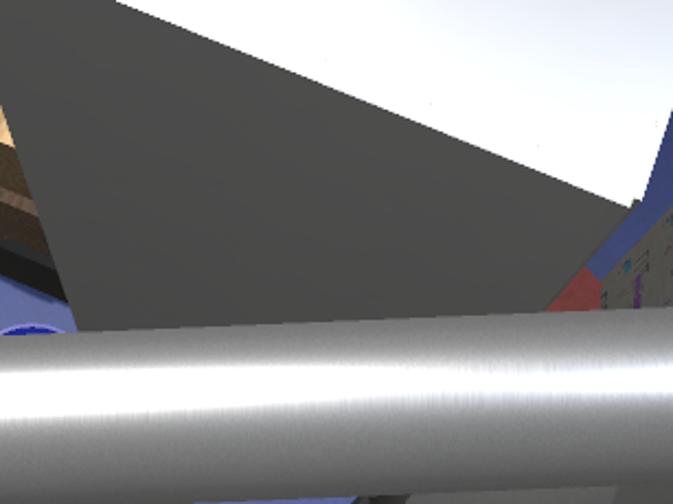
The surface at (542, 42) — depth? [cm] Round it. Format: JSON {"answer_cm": 55}
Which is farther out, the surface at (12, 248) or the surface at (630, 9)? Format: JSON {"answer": "surface at (12, 248)"}
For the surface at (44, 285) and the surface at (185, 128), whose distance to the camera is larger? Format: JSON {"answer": "surface at (44, 285)"}
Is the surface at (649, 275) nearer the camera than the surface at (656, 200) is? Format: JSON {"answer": true}
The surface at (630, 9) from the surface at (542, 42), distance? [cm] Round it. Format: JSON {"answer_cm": 4}
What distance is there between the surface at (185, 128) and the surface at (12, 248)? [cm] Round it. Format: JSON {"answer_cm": 47}
